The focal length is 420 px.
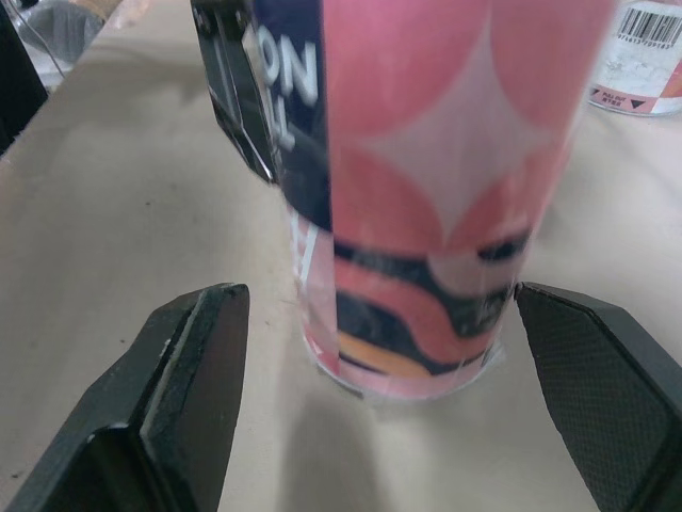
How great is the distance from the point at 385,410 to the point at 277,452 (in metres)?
0.029

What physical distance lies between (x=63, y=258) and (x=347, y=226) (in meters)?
0.121

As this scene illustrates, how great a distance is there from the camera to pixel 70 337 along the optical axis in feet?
0.398

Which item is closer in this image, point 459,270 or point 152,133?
point 459,270

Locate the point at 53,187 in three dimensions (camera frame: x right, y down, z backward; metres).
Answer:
(-0.121, -0.030, -0.171)

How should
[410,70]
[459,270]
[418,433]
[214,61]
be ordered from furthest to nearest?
[214,61]
[418,433]
[459,270]
[410,70]

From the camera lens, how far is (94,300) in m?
0.131

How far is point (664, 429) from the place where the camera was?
5.8 centimetres

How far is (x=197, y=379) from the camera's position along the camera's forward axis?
0.063 m

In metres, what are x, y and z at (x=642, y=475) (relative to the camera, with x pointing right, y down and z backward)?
(0.045, 0.032, -0.062)

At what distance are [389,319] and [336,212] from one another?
0.082 ft

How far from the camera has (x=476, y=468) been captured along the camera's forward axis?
0.324 feet

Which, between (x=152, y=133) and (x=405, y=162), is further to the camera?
(x=152, y=133)

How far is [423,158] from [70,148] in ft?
0.636

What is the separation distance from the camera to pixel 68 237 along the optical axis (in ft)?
0.493

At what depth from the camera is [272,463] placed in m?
0.099

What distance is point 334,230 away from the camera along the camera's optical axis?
0.074m

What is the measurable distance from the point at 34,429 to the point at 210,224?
8.2 cm

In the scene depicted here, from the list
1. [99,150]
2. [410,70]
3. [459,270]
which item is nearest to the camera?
[410,70]

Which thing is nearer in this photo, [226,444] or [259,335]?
[226,444]

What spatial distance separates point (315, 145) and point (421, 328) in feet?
0.136

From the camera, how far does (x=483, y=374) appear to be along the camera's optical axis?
4.52 inches

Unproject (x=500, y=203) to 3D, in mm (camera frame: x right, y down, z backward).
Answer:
(26, -9, -68)
